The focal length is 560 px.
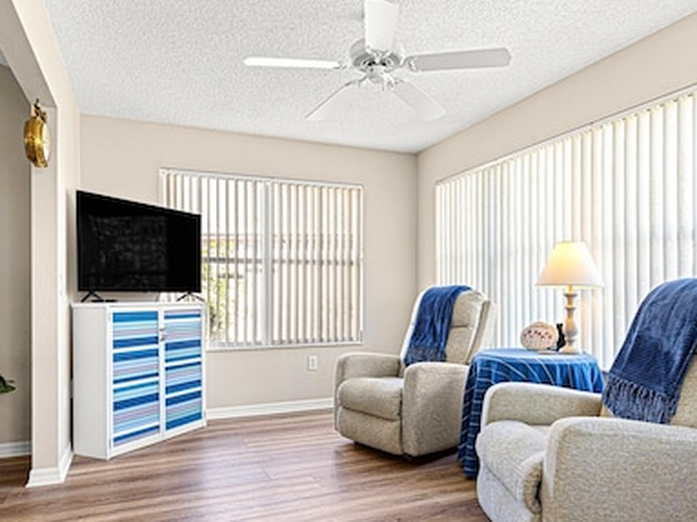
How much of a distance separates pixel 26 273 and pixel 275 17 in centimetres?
231

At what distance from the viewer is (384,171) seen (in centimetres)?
546

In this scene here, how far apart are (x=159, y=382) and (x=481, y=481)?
7.88 feet

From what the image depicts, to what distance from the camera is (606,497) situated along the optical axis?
5.78 ft

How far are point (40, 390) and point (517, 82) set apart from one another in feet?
11.1

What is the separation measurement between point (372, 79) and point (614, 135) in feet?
4.95

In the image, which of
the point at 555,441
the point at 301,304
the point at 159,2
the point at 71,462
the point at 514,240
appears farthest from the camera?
the point at 301,304

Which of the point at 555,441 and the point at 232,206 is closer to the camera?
the point at 555,441

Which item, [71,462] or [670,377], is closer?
[670,377]

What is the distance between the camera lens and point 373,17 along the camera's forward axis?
2.40 metres

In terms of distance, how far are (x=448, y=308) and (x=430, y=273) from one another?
1.53 m

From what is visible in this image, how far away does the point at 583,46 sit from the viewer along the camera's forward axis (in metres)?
3.15

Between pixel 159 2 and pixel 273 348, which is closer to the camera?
pixel 159 2

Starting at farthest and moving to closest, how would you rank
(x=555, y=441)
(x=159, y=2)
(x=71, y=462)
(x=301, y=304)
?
(x=301, y=304), (x=71, y=462), (x=159, y=2), (x=555, y=441)

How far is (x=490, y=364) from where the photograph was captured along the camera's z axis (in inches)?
119

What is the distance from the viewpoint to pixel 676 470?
177 centimetres

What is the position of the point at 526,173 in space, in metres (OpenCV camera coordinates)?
(1.29, -0.62, 4.06)

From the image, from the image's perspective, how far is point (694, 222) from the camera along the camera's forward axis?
2.78 metres

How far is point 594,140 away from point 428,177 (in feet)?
6.83

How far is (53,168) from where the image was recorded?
3.18m

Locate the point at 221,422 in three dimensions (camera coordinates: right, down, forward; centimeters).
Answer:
(-101, 130, 446)

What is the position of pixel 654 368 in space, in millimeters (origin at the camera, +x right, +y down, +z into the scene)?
(1176, 414, 2100)

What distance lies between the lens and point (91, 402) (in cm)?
349
